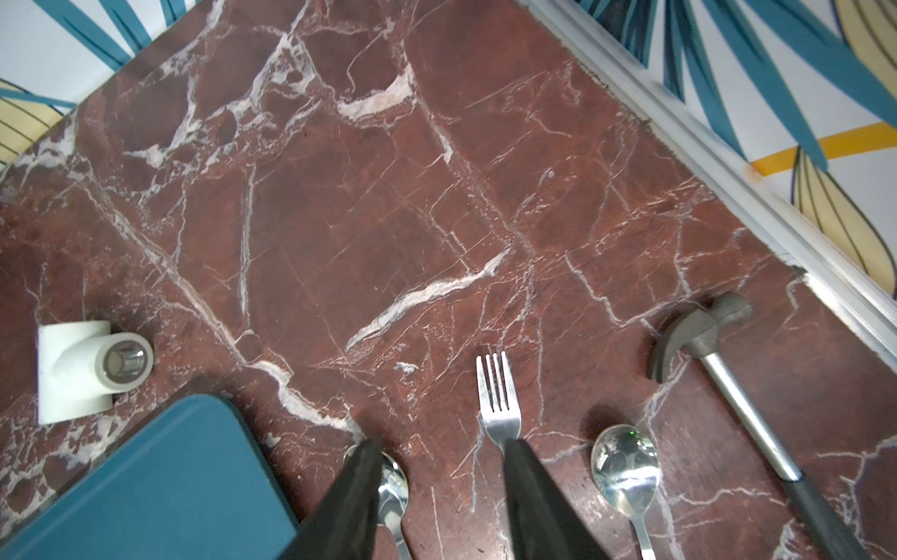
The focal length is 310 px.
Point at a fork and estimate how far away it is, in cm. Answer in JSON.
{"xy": [500, 409], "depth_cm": 20.0}
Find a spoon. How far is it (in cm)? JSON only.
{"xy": [624, 456], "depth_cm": 17.3}
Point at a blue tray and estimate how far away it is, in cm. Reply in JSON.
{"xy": [182, 496], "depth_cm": 21.4}
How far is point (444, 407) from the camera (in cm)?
20.7
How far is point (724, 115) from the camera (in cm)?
24.4
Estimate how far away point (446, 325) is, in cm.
21.5
